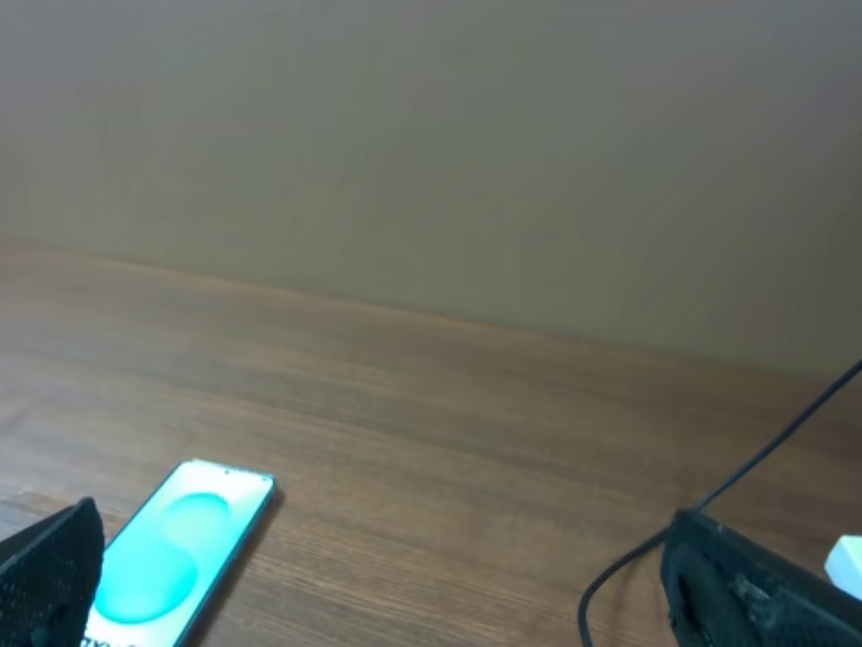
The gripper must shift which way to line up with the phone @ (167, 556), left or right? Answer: left
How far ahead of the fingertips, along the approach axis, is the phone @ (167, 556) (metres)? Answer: 0.157 metres
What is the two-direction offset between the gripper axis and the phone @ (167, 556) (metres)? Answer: left 0.116 metres, then down 0.171 metres
